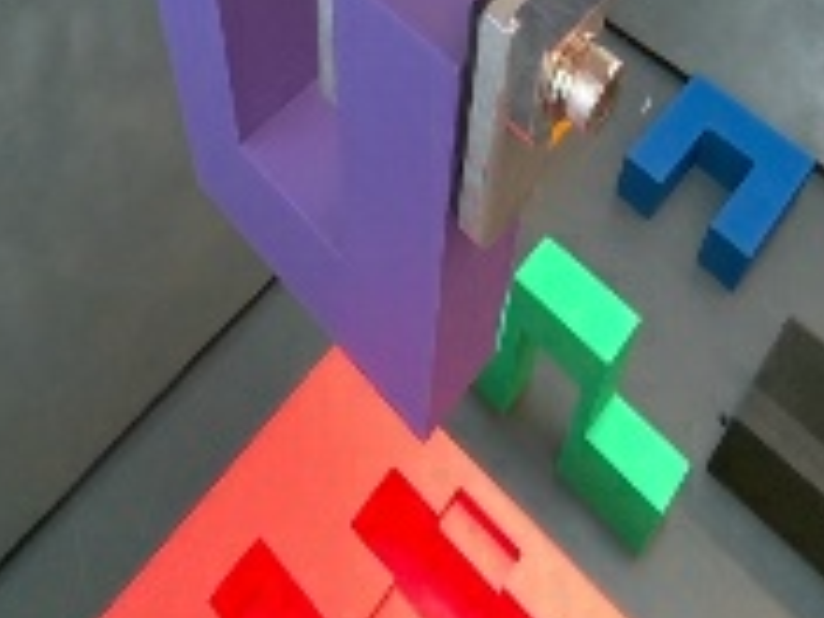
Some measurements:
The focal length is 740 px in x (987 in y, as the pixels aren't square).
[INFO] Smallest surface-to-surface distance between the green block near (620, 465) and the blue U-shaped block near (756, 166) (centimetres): 14
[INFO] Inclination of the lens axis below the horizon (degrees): 54
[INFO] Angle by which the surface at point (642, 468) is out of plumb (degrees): 89
